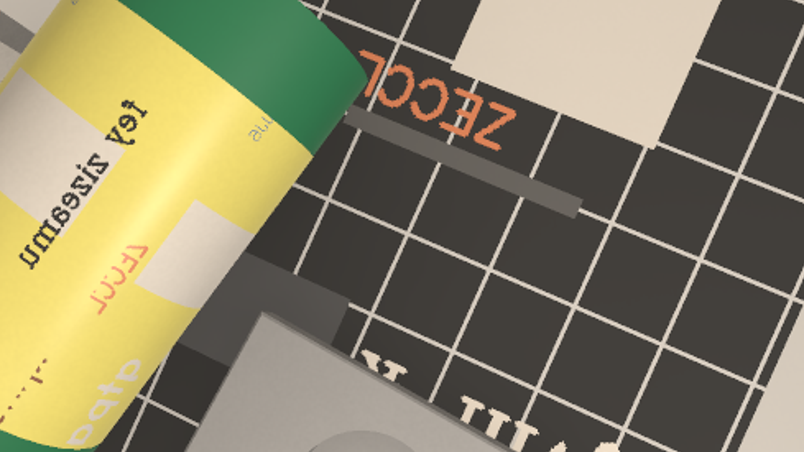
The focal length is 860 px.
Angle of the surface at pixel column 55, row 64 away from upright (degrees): 68°
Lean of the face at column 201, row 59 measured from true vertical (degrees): 66°
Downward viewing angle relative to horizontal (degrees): 82°
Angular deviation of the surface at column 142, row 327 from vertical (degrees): 24°
